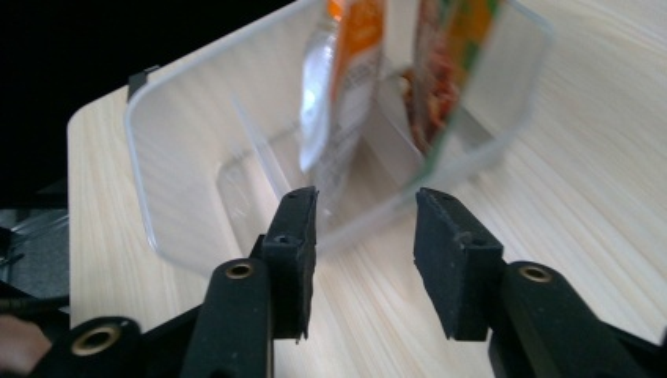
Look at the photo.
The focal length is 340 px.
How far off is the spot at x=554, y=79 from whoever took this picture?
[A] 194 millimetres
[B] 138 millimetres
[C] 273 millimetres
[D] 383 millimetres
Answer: C
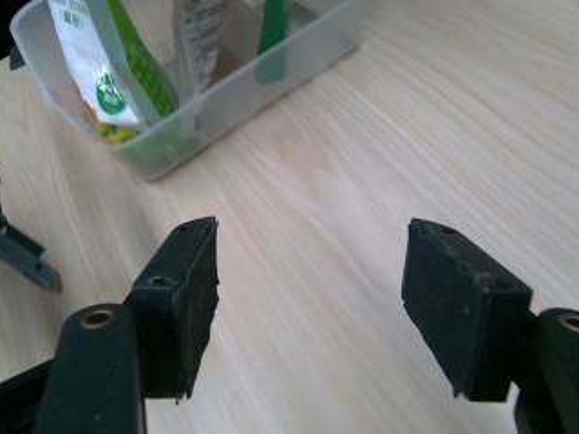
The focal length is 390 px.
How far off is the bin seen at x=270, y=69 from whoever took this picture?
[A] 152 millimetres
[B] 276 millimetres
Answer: B
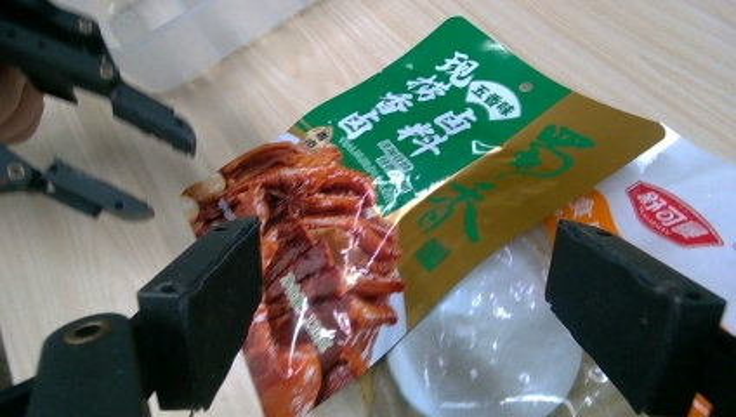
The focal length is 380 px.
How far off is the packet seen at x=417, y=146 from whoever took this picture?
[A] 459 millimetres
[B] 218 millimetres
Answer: B
